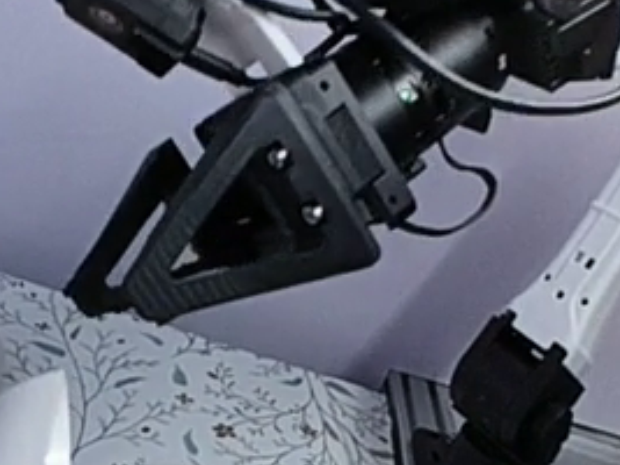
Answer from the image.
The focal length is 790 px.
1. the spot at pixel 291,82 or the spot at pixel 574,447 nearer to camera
spot at pixel 291,82
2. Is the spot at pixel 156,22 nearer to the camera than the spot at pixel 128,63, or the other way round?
spot at pixel 156,22
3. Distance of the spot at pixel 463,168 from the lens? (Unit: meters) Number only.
0.722
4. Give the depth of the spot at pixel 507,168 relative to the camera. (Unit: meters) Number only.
0.729
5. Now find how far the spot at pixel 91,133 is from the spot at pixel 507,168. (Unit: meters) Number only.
0.388
